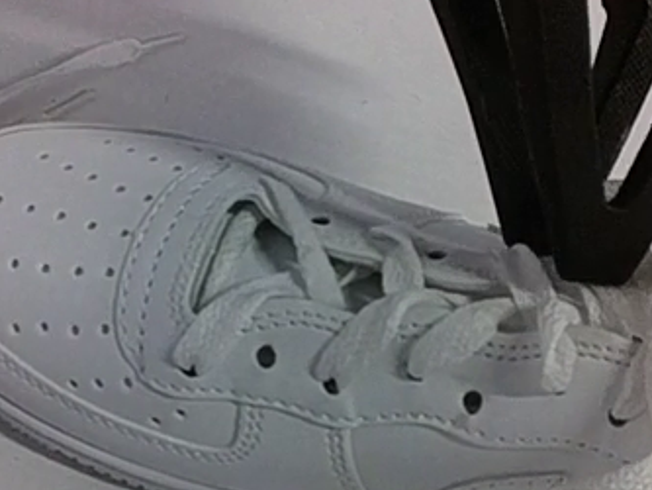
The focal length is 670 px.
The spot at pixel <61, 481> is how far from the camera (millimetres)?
Somewhere near 167 mm.
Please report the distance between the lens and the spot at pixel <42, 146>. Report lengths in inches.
I'd estimate 5.9 in.
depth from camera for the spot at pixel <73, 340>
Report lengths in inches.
The camera is 5.0 in from the spot at pixel <73, 340>.
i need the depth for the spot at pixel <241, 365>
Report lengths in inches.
The spot at pixel <241, 365> sits about 4.8 in away.
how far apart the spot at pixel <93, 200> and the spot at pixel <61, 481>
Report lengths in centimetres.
8.2 cm
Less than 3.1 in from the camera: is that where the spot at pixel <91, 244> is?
no
